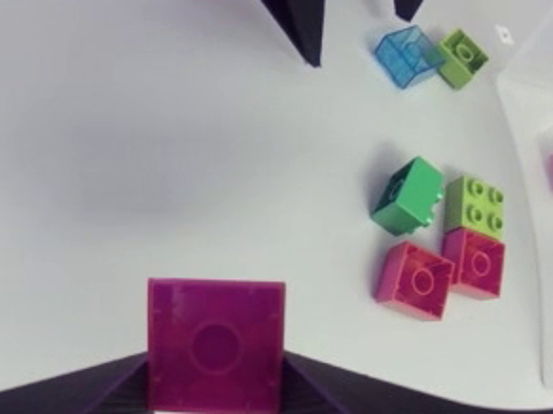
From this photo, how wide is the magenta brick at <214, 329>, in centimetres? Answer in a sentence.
I'd put it at 3.1 cm.
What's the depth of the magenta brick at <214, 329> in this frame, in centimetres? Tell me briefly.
Roughly 9.7 cm.
